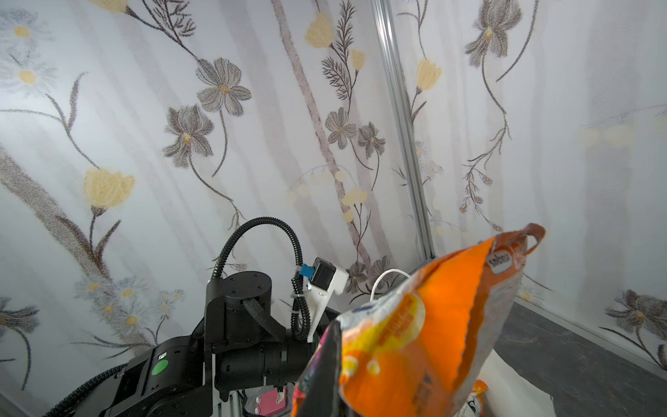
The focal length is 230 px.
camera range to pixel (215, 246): 21.9 inches
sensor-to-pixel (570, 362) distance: 18.6 inches
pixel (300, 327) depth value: 11.9 inches
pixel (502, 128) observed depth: 20.7 inches
